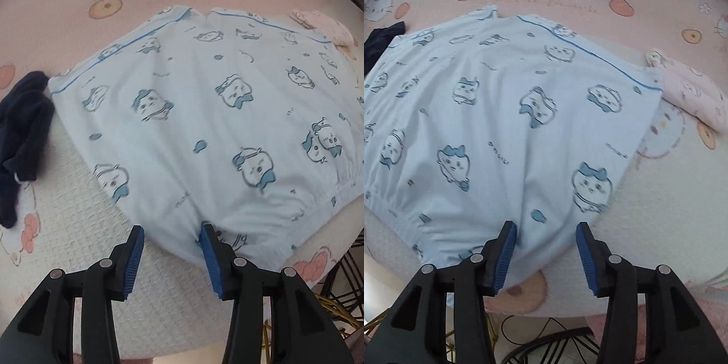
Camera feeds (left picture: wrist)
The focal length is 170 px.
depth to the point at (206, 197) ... 0.122 m
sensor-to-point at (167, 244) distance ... 0.123 m
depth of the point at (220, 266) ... 0.076 m
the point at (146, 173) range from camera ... 0.128 m
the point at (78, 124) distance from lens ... 0.144 m
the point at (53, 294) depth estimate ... 0.046 m
